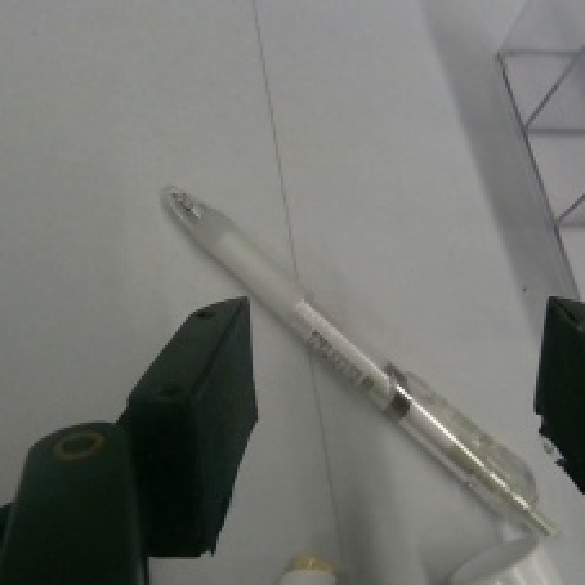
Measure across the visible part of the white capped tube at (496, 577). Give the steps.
Physical size ≈ 2.6 cm
Endpoints: (452, 577), (560, 577)
Size in pixels = 560 - 452 = 108 px
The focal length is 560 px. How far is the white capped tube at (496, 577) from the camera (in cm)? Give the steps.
Depth = focal length · physical size / size in pixels = 560 · 2.6 / 108 = 13.5 cm
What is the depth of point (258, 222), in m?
0.178
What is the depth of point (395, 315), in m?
0.175
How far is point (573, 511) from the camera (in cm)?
16.4
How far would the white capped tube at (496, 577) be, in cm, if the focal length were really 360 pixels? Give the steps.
Depth = focal length · physical size / size in pixels = 360 · 2.6 / 108 = 8.7 cm
